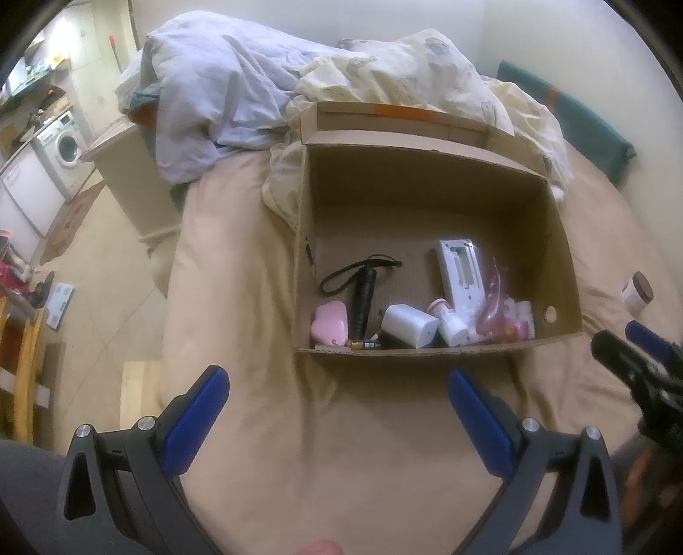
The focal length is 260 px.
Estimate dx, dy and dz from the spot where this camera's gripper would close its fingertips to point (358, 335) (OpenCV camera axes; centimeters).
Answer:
(2.0, 1.0, 12.7)

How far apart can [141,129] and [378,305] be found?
1.625 ft

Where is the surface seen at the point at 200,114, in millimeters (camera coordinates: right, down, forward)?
(-230, -294, 322)

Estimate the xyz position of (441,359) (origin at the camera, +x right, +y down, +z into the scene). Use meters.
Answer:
(0.107, 0.072, 0.254)

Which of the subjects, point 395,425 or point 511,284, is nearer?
point 395,425

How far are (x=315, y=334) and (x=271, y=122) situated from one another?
454 mm

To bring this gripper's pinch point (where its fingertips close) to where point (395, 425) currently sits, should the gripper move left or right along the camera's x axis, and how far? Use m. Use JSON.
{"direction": "right", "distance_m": 0.053}

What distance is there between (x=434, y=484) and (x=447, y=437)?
0.05 m

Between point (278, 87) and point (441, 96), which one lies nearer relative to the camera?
point (441, 96)

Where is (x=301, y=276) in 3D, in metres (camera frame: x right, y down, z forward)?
(-0.028, -0.011, 0.198)

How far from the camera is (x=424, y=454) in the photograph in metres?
0.20

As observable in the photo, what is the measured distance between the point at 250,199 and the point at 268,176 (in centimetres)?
4.8

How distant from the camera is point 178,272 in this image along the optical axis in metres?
0.32

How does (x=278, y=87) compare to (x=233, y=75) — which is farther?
(x=278, y=87)

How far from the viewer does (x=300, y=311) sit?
0.20 meters

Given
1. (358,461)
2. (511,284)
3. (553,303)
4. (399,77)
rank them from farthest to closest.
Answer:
(399,77)
(511,284)
(553,303)
(358,461)

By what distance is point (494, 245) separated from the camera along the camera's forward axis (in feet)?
0.99

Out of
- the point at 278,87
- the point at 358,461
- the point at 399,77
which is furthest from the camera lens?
the point at 278,87

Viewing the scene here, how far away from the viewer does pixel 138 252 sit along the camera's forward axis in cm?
93.0

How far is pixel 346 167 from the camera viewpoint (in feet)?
0.80

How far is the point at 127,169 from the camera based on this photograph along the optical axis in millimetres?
530

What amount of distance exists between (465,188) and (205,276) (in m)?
0.34

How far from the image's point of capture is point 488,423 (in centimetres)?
7.0

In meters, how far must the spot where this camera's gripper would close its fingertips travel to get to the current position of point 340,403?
0.12

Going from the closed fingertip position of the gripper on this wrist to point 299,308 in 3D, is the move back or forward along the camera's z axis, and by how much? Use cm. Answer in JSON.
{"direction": "forward", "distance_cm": 5.7}

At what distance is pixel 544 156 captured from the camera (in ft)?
0.72

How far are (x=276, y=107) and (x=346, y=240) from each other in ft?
1.27
